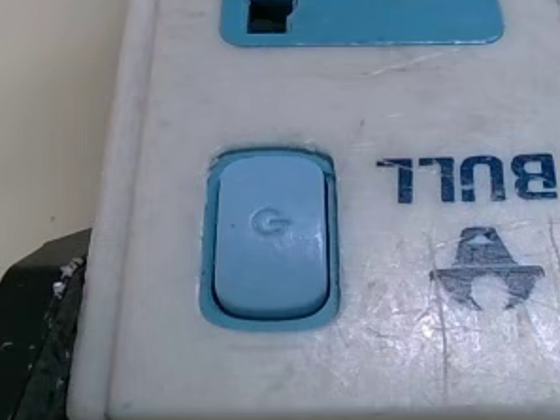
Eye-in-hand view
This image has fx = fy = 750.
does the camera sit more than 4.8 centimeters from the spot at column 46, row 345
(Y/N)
Y
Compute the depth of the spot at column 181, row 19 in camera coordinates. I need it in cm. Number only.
8
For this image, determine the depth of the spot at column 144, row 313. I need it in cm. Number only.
7
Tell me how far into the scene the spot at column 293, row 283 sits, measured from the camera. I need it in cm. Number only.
7
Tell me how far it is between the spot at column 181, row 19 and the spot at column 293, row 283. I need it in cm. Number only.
3
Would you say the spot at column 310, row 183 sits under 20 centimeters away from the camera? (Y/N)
Y
